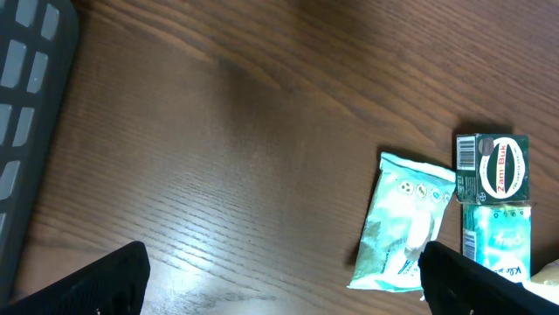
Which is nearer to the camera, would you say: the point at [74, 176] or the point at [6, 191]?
the point at [6, 191]

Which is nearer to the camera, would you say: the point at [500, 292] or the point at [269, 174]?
the point at [500, 292]

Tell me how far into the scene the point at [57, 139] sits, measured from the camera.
9.2 inches

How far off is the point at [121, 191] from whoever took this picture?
9.5 inches

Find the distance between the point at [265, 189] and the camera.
10.1 inches

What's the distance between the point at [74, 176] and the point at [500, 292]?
11.1 inches

